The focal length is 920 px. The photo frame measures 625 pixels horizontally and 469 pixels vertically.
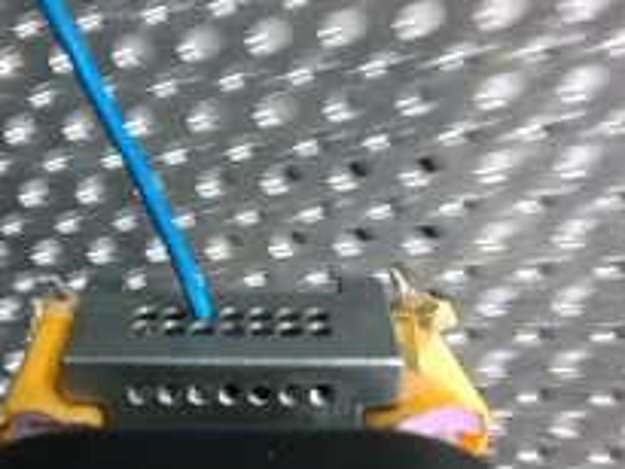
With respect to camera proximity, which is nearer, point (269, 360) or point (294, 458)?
point (294, 458)

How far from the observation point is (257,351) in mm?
113

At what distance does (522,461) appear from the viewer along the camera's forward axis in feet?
0.932

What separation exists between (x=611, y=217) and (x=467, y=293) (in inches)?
1.71

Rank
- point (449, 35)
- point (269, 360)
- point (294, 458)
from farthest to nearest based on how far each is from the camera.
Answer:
1. point (449, 35)
2. point (269, 360)
3. point (294, 458)

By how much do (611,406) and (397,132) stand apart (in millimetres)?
102

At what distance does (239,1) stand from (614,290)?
0.130 metres

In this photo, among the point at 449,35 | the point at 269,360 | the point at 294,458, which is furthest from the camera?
the point at 449,35

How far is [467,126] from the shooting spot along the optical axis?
0.252 metres

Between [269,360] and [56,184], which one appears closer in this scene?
[269,360]

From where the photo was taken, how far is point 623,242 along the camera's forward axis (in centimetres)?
25.5

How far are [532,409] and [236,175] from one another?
0.369ft

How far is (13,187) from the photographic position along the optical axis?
11.27 inches

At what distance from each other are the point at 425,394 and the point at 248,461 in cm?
3.9

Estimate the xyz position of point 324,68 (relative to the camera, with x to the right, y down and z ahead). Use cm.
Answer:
(0.3, -4.5, 25.4)

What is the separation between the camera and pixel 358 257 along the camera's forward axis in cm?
27.1

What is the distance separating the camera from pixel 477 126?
0.826ft

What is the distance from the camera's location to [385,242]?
26.8 centimetres

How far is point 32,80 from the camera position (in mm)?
272

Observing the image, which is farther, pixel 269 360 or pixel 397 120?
pixel 397 120

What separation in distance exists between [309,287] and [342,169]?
0.037m

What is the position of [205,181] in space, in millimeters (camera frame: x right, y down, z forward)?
(-32, -16, 273)

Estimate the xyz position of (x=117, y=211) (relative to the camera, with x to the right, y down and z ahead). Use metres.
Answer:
(-0.061, -0.007, 0.282)
